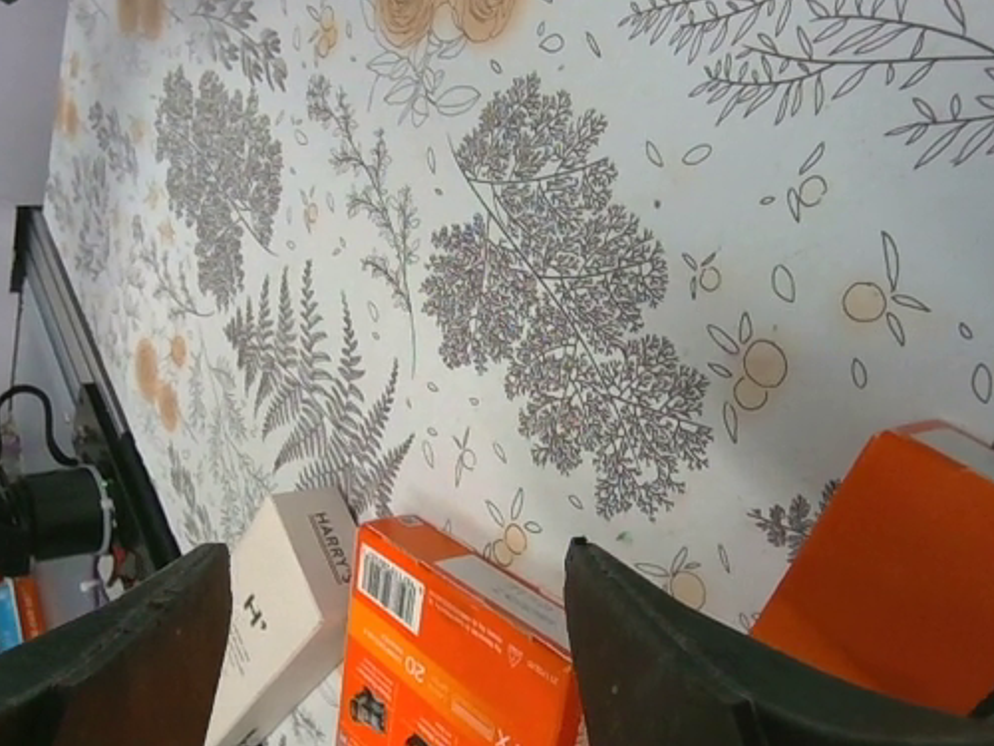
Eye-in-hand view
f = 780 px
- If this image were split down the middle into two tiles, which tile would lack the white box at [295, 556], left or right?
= right
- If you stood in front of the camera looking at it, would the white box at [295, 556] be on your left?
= no
